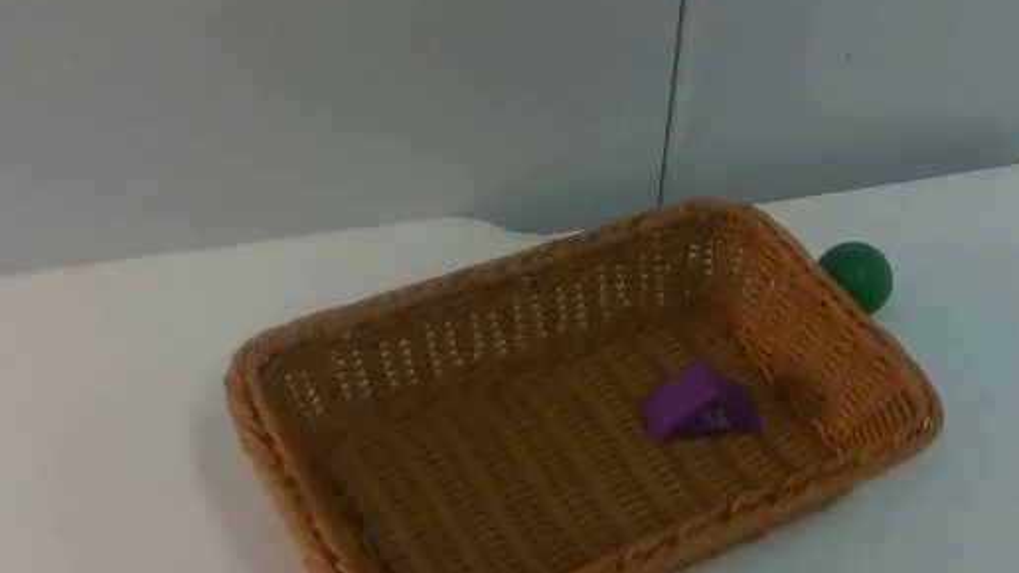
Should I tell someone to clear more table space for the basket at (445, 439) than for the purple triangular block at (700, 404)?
yes
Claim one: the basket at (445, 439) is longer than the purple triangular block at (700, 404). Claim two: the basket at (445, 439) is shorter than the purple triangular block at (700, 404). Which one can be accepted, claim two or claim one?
claim one
